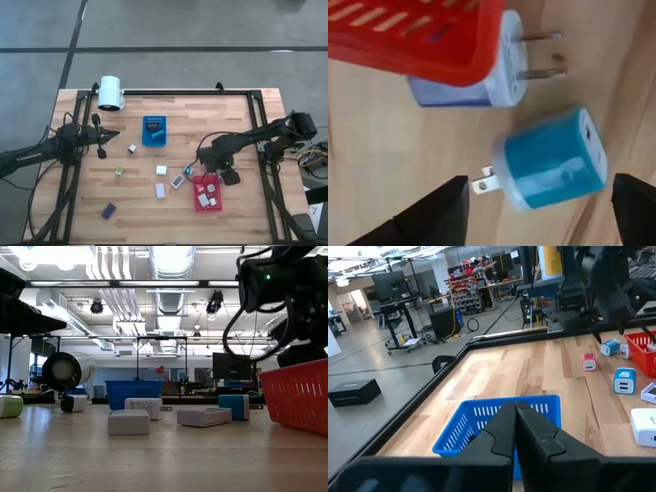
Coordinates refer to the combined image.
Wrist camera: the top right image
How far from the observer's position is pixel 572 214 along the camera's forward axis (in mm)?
164

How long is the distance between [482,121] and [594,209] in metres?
0.068

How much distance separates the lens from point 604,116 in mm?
136

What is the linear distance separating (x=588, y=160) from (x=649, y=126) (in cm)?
3.3

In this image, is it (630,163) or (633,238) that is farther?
(630,163)

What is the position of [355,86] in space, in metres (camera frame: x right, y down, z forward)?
(-0.066, -0.017, 0.169)

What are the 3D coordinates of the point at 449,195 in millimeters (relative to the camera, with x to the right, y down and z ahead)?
(-11, 19, 89)

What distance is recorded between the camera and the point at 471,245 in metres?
0.196

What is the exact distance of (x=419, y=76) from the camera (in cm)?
9.1

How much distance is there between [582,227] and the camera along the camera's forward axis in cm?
16.6

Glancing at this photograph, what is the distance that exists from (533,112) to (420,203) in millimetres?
75

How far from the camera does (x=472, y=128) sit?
0.159 meters

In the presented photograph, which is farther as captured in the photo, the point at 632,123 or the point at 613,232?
the point at 613,232

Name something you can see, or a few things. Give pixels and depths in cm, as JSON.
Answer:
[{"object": "red tray", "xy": [341, 13], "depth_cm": 10.6}]

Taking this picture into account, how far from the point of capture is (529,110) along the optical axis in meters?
0.145

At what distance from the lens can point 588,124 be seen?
0.132 m

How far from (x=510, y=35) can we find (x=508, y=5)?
0.063 feet

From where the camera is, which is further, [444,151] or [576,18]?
[444,151]
